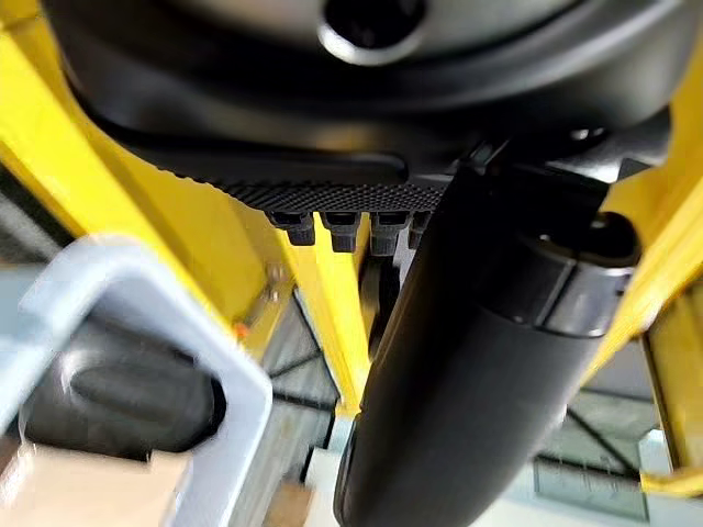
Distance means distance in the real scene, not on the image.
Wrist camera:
- Point (189,392) to point (409,336), how far? Roughly is fine. Tell me briefly.
- About 57 centimetres, straight-line.
- So how far is point (356,492) from point (506,325)? Roughly is fine. Tell me briefly.
- About 8 centimetres, straight-line.
- In the actual world, point (245,199) is how far from point (361,204)? Roughly is fine. Tell me briefly.
- 3 centimetres or so.
